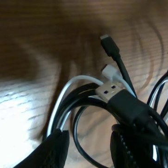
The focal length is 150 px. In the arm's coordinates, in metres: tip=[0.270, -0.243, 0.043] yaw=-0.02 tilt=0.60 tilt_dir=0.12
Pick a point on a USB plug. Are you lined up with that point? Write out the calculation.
USB plug: at (109, 88)
Going straight down, the gripper lands at: (57, 105)
Gap right in the image ≈ 0.019 m
Gap up in the image ≈ 0.027 m
Image right, in the arm's axes = (cos(yaw), sin(yaw)) = (cos(-0.02), sin(-0.02)) = (1.000, -0.020)
Image up, in the arm's axes = (-sin(yaw), cos(yaw)) = (0.020, 1.000)
Move = gap right × image right + gap up × image up = 0.019 × (1.000, -0.020) + 0.027 × (0.020, 1.000) = (0.020, 0.027) m
New position = tip + move = (0.270, -0.243) + (0.020, 0.027) = (0.290, -0.216) m
Length of the move = √(0.020² + 0.027²) = 0.034 m
Lined up (within 0.02 m)? 0.034 ≥ 0.02, so no
